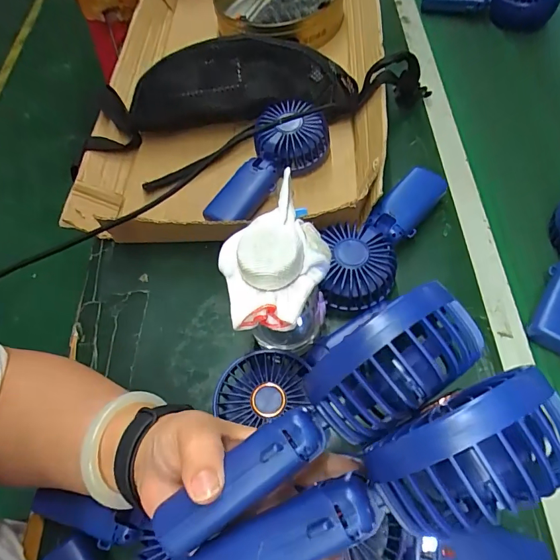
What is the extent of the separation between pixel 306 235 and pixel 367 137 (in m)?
0.24

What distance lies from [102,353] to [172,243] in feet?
0.45

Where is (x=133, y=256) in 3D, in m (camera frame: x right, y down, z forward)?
(-0.164, -0.026, 0.454)

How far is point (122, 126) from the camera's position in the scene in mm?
513

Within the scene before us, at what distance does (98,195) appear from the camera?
1.512ft

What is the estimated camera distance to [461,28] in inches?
24.24

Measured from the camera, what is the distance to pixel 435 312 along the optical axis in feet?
0.58

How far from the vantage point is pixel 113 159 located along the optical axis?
0.50m

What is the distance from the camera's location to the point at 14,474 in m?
0.30

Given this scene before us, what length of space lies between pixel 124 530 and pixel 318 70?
19.75 inches

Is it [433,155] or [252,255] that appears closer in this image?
[252,255]

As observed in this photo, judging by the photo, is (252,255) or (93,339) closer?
(252,255)

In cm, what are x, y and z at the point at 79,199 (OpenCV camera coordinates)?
(-22.3, -8.9, 45.2)

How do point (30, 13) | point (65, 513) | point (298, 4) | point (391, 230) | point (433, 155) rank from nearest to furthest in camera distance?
point (65, 513), point (391, 230), point (433, 155), point (298, 4), point (30, 13)

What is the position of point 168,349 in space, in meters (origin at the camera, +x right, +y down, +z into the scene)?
(-0.109, 0.067, 0.397)

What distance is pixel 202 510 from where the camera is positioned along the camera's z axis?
0.642ft

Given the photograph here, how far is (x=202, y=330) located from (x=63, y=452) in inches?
6.16

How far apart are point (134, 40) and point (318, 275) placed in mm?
690

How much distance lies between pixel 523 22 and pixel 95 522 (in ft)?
2.60

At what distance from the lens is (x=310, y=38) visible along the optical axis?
0.58 meters

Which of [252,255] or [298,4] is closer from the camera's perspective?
[252,255]

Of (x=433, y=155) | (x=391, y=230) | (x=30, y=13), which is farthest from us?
(x=30, y=13)

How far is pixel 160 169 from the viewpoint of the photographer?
0.50 metres
